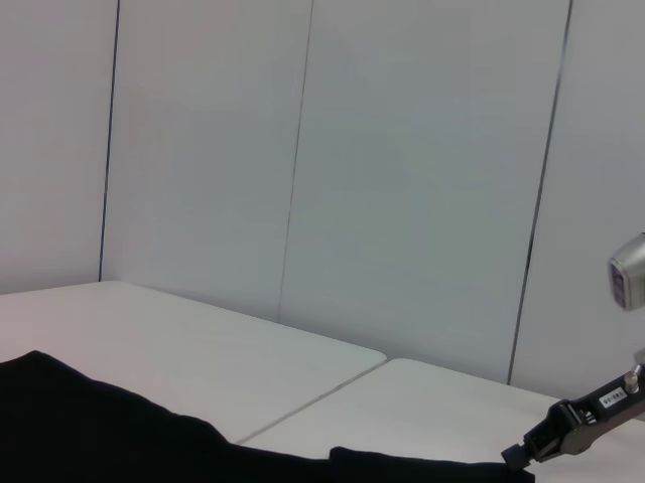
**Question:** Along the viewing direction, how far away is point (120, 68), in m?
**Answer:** Roughly 1.117 metres

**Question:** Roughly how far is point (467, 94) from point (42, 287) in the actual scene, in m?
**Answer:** Roughly 0.775 metres

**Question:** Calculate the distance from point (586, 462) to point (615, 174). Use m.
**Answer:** Roughly 0.364 metres

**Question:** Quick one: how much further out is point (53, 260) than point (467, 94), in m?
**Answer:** Roughly 0.226 metres

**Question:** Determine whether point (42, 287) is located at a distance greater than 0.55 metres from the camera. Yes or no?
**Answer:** Yes

